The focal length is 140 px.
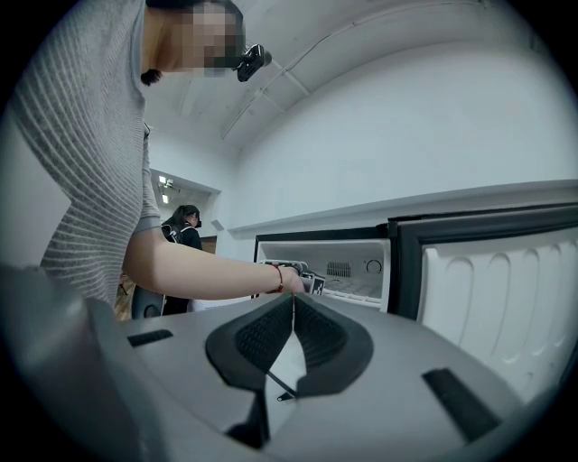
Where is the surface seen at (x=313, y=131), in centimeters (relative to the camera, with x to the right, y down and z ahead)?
(22.3, -94.2, 121.4)

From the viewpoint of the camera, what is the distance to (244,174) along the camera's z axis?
2.133 meters

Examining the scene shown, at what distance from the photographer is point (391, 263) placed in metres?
0.160

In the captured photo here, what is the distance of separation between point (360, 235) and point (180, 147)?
285.9cm

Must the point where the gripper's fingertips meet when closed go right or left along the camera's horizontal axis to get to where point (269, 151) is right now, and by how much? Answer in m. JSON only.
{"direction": "left", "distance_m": 0.294}

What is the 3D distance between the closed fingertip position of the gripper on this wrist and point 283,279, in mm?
151

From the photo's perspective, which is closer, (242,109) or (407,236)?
(407,236)

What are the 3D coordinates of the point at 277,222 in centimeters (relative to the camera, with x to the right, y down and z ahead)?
(-14.6, -2.6, 142.1)

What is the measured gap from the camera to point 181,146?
1.768 meters

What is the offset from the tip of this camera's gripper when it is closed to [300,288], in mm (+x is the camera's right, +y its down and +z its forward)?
(24, 75, 154)

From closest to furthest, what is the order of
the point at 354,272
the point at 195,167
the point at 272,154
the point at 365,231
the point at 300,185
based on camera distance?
the point at 365,231
the point at 354,272
the point at 300,185
the point at 272,154
the point at 195,167

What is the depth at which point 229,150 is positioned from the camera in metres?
2.430

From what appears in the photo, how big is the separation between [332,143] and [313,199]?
20.29 inches

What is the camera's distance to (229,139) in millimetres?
2317

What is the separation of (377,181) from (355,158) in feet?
0.846

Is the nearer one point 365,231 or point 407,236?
point 407,236

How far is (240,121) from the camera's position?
1.931 meters

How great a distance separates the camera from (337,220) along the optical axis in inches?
40.66

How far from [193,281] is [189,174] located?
2478 mm

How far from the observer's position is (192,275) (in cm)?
16.9

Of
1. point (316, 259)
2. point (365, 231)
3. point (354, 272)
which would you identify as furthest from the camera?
point (316, 259)

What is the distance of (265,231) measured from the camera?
162.7 centimetres

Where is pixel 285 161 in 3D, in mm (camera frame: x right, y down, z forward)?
(-64, -692, 1427)

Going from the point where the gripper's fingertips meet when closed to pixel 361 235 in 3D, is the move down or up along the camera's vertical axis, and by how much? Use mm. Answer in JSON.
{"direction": "up", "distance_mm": 35}

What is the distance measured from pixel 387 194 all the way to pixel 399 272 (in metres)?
0.757

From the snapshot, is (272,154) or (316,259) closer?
(316,259)

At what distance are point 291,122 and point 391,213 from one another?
5.235ft
